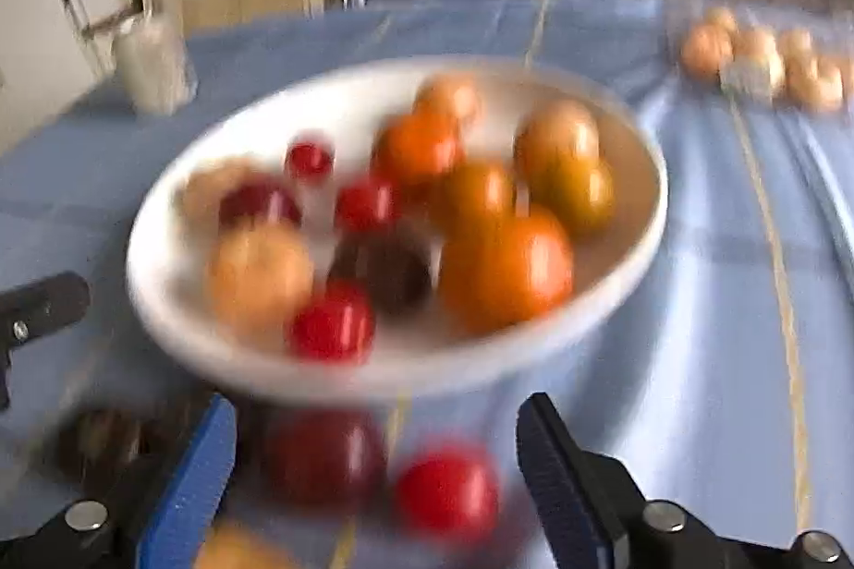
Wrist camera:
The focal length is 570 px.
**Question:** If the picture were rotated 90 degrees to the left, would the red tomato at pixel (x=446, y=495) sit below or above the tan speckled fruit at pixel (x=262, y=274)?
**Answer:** above

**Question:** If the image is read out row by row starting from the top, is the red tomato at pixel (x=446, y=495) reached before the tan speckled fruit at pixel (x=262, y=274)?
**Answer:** no

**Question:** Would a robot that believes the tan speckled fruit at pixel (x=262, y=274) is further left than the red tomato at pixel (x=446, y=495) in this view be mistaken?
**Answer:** no

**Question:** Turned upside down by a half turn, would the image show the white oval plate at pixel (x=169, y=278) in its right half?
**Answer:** yes

